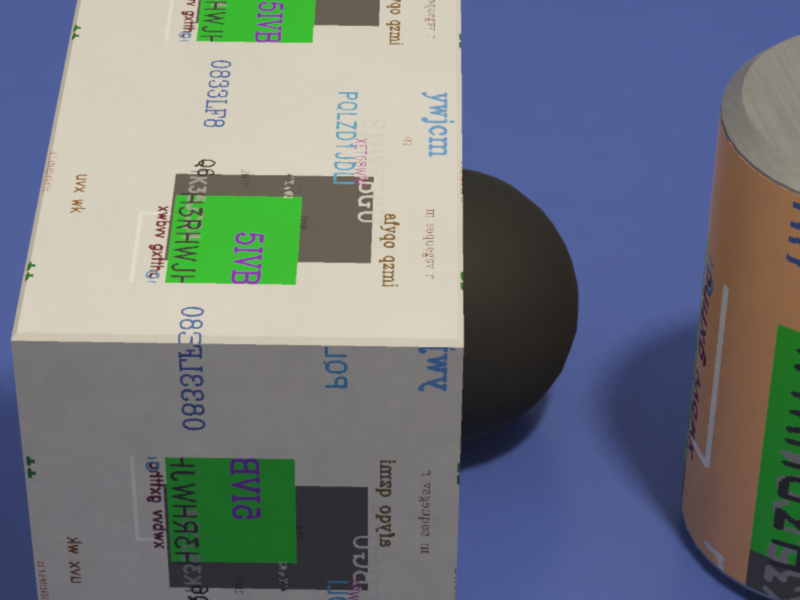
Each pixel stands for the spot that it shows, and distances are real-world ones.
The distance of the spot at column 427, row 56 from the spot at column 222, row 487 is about 8 centimetres.
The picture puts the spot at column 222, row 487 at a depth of 38 centimetres.
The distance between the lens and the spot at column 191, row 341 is 37 centimetres.
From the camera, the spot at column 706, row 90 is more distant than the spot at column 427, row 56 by 37 centimetres.
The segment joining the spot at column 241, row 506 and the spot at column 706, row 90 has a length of 43 centimetres.
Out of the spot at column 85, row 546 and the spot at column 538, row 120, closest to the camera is the spot at column 85, row 546.
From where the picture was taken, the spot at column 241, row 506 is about 38 centimetres away.
